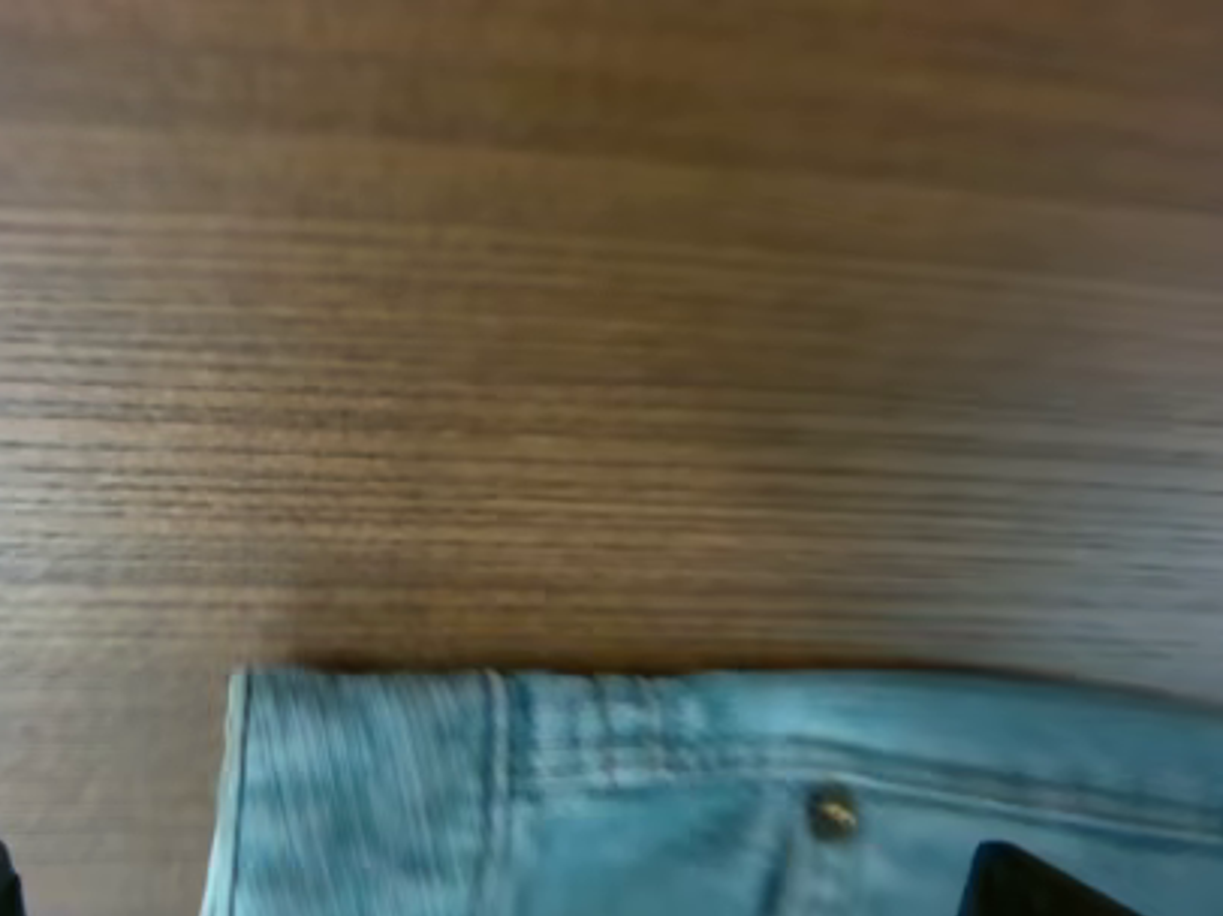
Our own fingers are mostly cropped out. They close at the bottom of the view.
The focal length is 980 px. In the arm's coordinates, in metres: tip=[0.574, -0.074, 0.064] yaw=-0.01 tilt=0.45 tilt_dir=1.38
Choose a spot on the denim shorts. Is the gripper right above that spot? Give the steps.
Denim shorts: at (573, 878)
Going straight down, the gripper lands at: (456, 740)
Error right in the picture ≈ 0.020 m
Error up in the picture ≈ -0.025 m
Picture right, in the arm's axes = (cos(yaw), sin(yaw)) = (cos(-0.01), sin(-0.01)) = (1.000, -0.010)
Picture up, in the arm's axes = (-sin(yaw), cos(yaw)) = (0.010, 1.000)
Move = error right × picture right + error up × picture up = 0.020 × (1.000, -0.010) + (-0.025) × (0.010, 1.000) = (0.020, -0.025) m
Target = tip + move = (0.574, -0.074) + (0.020, -0.025) = (0.594, -0.099) m
Distance to move = √(0.020² + (-0.025)²) = 0.032 m
Lined up (within 0.02 m)? 0.032 ≥ 0.02, so no
